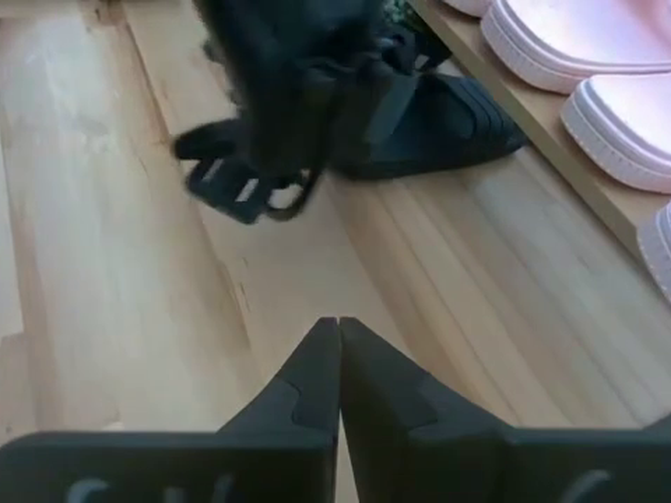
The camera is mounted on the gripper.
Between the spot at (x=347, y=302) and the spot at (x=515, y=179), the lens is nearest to the spot at (x=347, y=302).
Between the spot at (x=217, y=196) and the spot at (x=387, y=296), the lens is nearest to the spot at (x=217, y=196).
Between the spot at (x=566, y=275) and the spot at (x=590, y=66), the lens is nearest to the spot at (x=590, y=66).
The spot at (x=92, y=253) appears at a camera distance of 329 millimetres.
